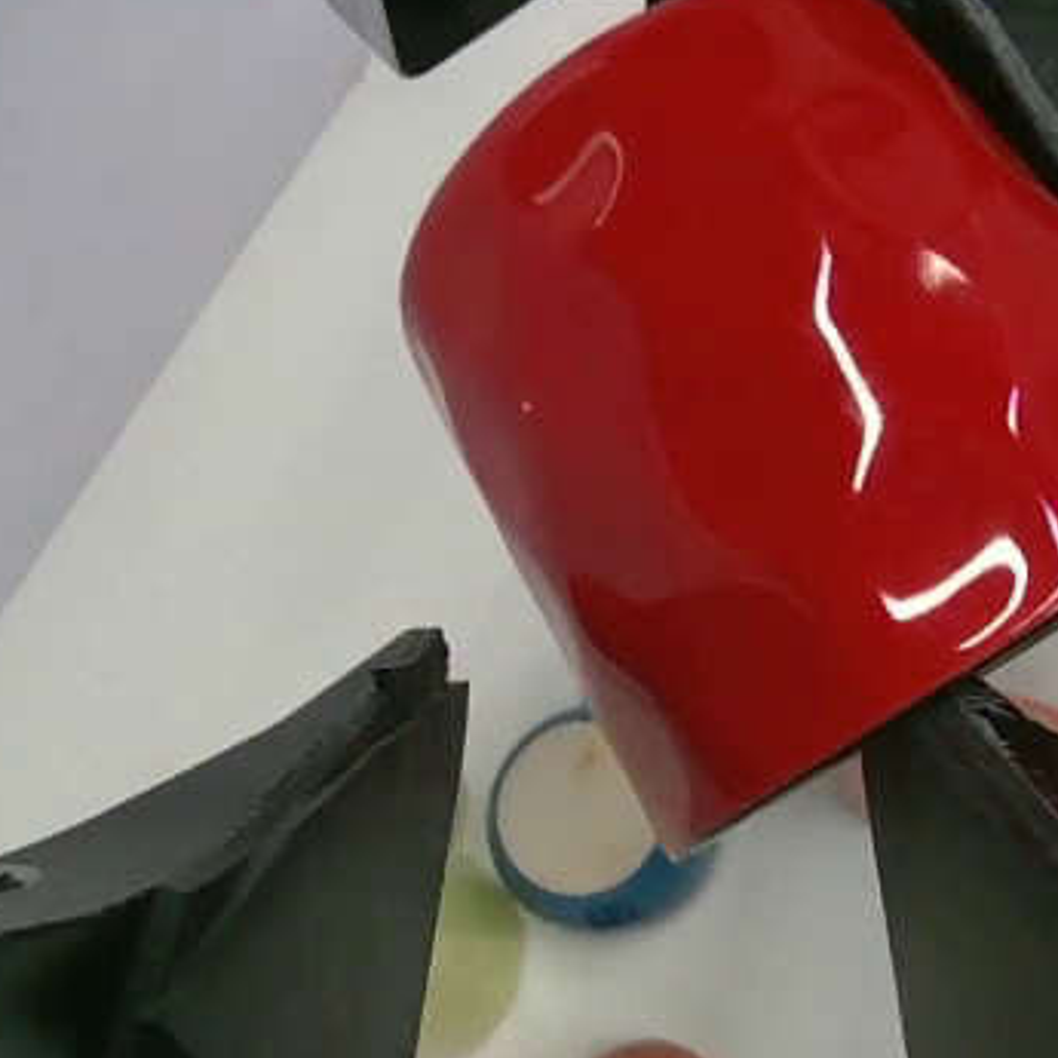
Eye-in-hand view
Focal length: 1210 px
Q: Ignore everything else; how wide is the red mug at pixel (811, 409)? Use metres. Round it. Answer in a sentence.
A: From the image, the width of the red mug at pixel (811, 409) is estimated at 0.08 m.
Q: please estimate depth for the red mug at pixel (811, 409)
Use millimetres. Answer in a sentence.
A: Seen from the camera, the red mug at pixel (811, 409) lies at a depth of 121 mm.
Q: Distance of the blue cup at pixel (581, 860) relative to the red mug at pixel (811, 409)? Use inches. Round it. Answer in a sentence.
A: Measured point to point, the red mug at pixel (811, 409) and the blue cup at pixel (581, 860) are 13 in apart.
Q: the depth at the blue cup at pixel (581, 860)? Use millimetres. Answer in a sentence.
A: Relative to the camera, the blue cup at pixel (581, 860) sits at a depth of 417 mm.
